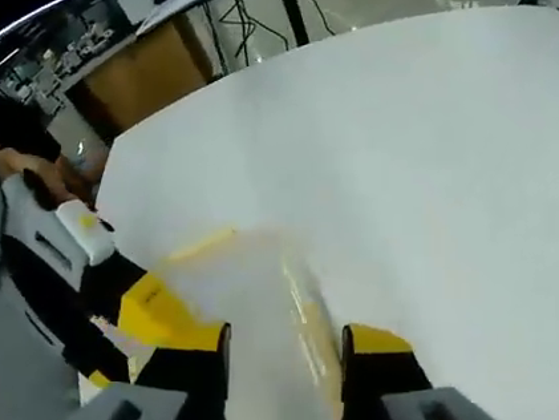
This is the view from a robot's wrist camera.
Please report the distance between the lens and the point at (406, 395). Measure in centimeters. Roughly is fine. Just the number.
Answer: 6
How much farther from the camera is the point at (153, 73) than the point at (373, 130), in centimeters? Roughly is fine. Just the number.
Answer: 125
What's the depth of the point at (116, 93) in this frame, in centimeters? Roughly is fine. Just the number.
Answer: 151
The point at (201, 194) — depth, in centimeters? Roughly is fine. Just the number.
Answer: 28
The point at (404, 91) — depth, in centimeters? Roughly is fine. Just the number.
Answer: 28
